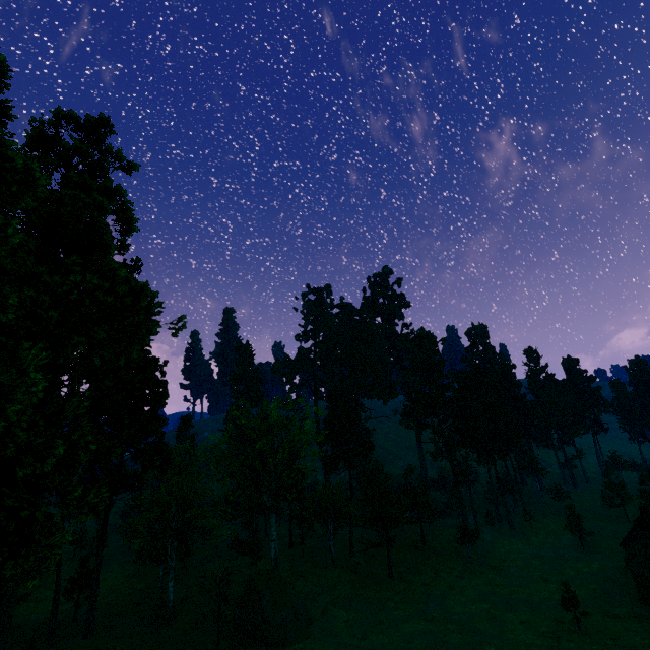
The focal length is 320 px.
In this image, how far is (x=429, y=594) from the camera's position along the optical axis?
38625 mm

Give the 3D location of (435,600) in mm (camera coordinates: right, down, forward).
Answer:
(12609, 31551, 37188)

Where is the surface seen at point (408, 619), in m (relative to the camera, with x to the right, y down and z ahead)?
(8.71, 30.56, 33.78)

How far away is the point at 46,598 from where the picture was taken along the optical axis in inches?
1655

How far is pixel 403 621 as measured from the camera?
33.5 m

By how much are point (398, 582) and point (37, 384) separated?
48451 millimetres

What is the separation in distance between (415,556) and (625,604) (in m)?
23.3

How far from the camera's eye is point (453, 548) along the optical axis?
4950cm

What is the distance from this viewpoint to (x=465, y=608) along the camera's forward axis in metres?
34.4

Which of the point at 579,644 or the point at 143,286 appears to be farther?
the point at 579,644

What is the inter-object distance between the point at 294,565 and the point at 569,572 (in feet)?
114

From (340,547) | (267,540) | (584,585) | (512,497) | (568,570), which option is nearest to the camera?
(584,585)

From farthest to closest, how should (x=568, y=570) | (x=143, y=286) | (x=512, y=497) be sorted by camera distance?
(x=512, y=497), (x=568, y=570), (x=143, y=286)

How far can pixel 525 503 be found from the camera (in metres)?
70.5

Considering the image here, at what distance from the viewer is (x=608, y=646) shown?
26.5 metres

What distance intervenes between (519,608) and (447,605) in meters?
7.14

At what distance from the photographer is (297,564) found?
1757 inches

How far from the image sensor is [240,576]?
139 feet

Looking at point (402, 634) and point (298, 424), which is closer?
point (402, 634)

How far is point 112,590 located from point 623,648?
56.4 meters

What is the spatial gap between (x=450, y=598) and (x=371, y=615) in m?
9.85

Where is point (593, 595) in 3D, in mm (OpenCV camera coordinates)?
(28723, 28940, 34750)

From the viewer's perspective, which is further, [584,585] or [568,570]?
[568,570]
